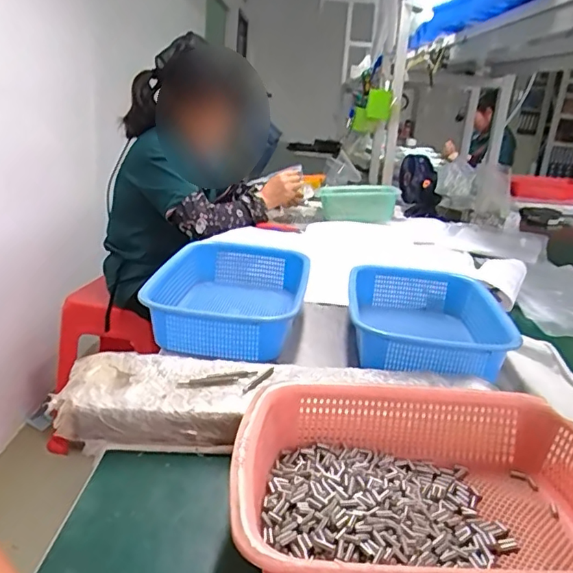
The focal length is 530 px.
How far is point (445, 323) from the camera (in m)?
0.696
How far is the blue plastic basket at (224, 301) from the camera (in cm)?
76.8
